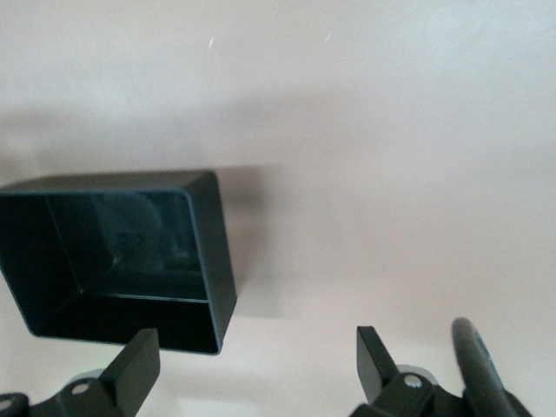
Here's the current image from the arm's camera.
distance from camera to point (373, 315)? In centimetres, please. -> It's 50.1 centimetres away.
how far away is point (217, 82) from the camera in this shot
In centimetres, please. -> It's about 41.7 centimetres away.
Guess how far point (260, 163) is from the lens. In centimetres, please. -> About 44.7 centimetres.
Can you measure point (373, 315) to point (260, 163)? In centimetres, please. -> I'd say 28.1 centimetres.
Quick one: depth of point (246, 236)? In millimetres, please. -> 494 millimetres, roughly.
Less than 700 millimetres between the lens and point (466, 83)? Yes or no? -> Yes.
